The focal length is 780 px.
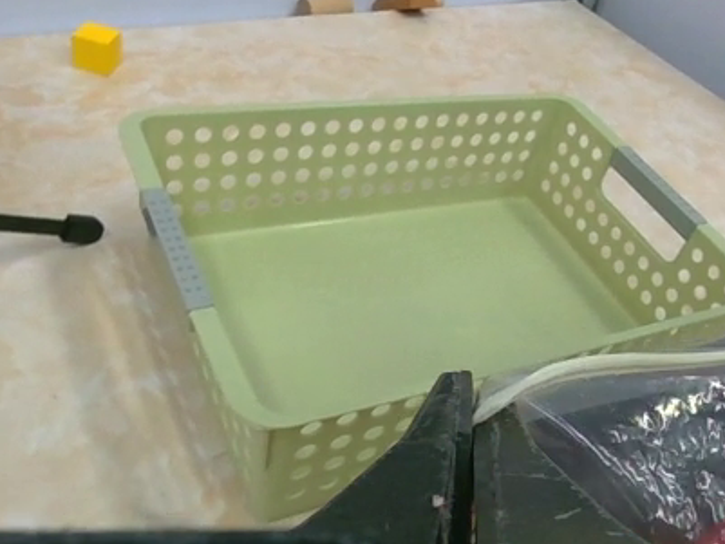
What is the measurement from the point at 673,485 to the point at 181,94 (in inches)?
19.95

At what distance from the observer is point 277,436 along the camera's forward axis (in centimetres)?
29.1

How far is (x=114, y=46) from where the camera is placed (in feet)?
1.940

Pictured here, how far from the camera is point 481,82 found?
70.3 cm

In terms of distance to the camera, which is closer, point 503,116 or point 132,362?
point 132,362

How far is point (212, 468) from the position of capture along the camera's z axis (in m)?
0.360

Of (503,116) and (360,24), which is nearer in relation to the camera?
(503,116)

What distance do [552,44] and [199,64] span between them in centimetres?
37.4

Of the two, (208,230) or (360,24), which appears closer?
(208,230)

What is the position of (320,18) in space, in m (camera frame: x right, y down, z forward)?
(-0.035, -0.232, 0.735)

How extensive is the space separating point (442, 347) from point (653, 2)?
653mm

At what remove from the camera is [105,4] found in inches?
26.12

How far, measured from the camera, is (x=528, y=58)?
30.17 inches

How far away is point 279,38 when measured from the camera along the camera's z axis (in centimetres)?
68.9

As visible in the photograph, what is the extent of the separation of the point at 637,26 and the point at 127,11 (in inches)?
23.01

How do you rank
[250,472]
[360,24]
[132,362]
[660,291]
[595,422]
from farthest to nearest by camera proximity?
[360,24], [660,291], [132,362], [250,472], [595,422]

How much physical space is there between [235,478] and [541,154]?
0.311 meters

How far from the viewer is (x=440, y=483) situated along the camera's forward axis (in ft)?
0.297

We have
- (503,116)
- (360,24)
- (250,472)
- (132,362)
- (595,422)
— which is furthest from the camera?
(360,24)

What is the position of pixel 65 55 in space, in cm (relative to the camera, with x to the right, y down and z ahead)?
(-21.2, -15.7, 60.4)

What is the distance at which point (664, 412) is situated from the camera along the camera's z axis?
159 mm

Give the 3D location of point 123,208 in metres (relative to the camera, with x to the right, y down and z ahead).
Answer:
(-0.139, -0.037, 0.486)

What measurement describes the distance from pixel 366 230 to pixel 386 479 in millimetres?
418
